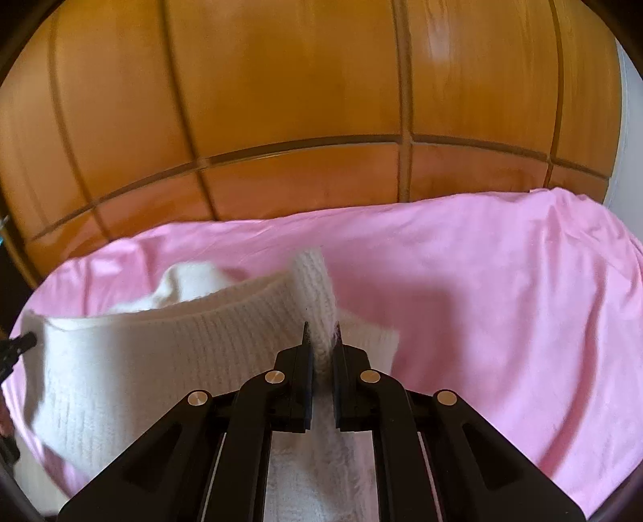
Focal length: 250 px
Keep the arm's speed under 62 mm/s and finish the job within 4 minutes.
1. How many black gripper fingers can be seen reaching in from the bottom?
Two
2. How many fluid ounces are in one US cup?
8 fluid ounces
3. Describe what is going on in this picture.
A black gripper is pinching a piece of white knitted fabric and bunching it up. The knit lies over a pink cloth, and a varnished wooden panelled surface stands behind it.
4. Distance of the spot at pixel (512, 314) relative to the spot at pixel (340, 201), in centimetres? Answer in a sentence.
The spot at pixel (340, 201) and the spot at pixel (512, 314) sit about 35.9 cm from each other.
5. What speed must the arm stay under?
62 mm/s
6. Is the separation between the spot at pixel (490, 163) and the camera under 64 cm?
Yes
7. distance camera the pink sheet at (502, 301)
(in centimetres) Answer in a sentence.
The range from the camera to the pink sheet at (502, 301) is 26.8 cm.
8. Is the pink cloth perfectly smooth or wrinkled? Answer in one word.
Wrinkled
